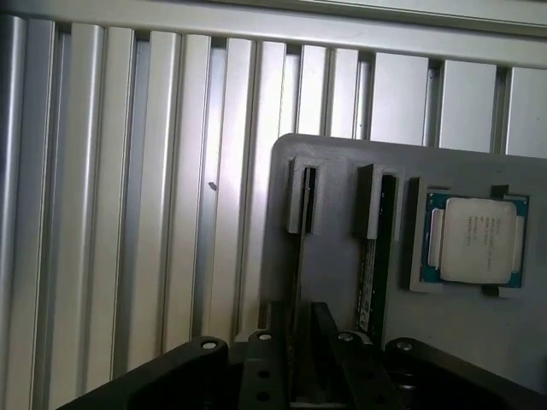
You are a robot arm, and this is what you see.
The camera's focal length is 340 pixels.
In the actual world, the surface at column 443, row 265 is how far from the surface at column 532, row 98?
4.4 inches
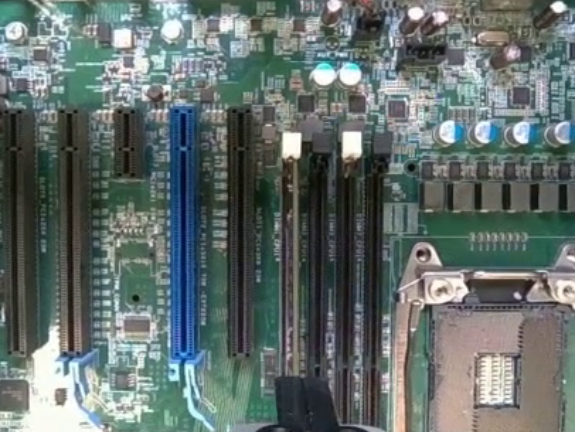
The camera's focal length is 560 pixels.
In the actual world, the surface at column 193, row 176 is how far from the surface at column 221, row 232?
0.9 inches
